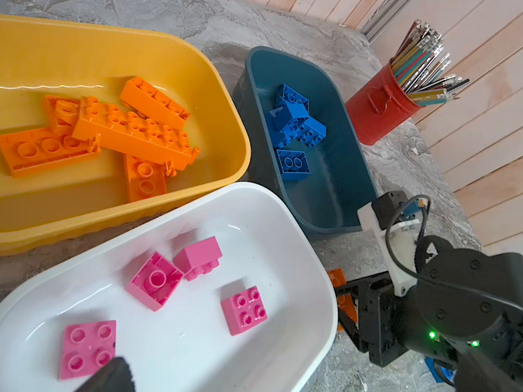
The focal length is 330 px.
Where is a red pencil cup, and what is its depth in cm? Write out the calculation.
Pixel: (379, 106)
Endpoints: (362, 87), (393, 128)
Apparent size = √((393 - 362)² + (128 - 87)²) = 51 px
Physical size ≈ 8.5 cm
Depth = focal length × physical size / apparent size = 330 × 8.5 / 51 = 55.0 cm
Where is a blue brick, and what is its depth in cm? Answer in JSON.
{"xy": [294, 166], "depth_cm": 43.4}
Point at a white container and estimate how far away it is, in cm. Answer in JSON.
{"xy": [219, 385], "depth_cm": 28.3}
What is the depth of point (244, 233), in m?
0.352
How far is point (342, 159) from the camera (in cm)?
48.0
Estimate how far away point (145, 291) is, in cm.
27.2
